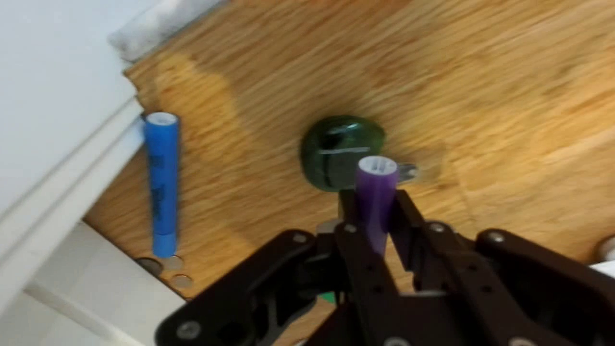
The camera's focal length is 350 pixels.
The range from the camera to the blue marker located at (163, 187) is 233 mm.
Comparing the purple marker located at (375, 184) and the spot at pixel (235, 186), the more distant object is the spot at pixel (235, 186).
The distance from the spot at pixel (350, 261) to the blue marker located at (163, 187) is 172 mm.
Measured from the camera, the spot at pixel (116, 290) is 271 mm away.
